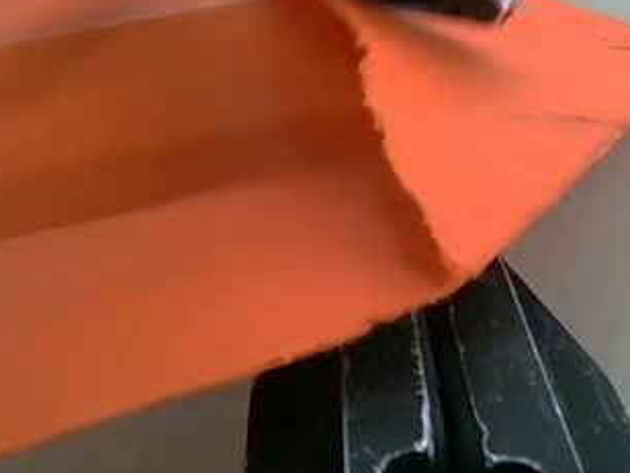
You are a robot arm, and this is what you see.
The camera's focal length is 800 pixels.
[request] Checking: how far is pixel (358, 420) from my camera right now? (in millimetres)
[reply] 63 millimetres, roughly.
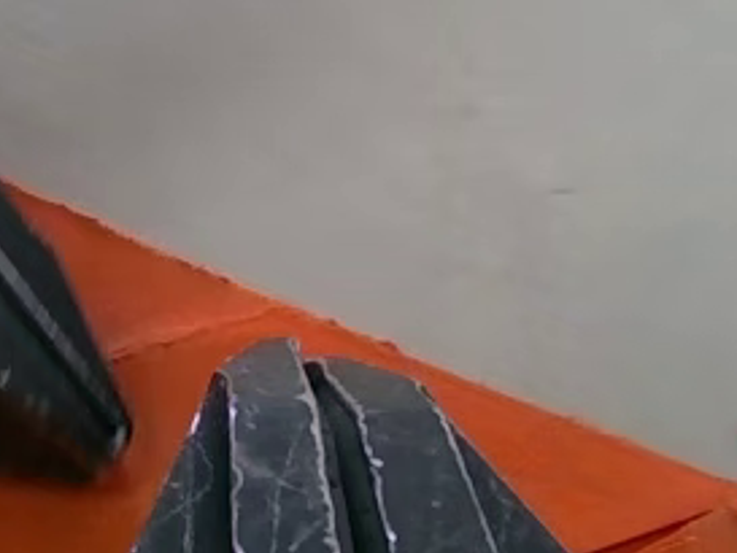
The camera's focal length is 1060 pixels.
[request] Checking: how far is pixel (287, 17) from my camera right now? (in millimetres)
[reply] 138 millimetres, roughly.
